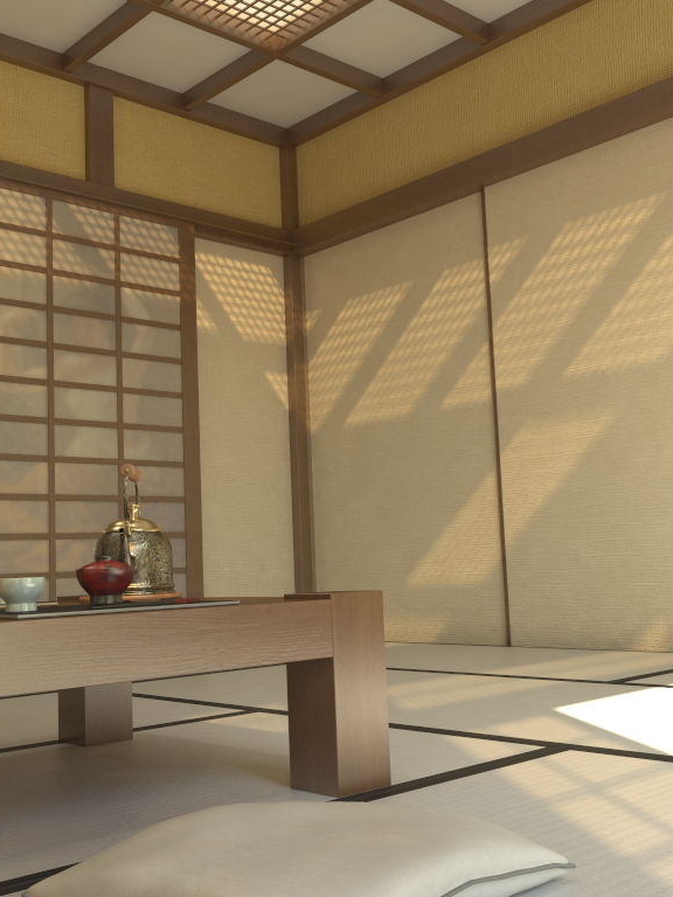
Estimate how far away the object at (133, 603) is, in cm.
168.0
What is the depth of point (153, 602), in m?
1.662
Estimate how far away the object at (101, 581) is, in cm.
178.0
